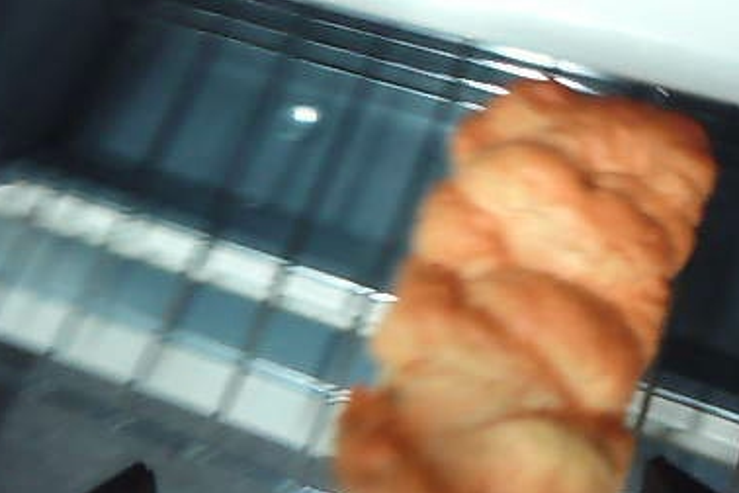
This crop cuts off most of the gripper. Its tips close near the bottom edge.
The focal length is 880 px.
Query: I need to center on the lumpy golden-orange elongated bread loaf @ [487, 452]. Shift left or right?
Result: right
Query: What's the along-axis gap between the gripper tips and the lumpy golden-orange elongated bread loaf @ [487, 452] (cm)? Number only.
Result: 3.3
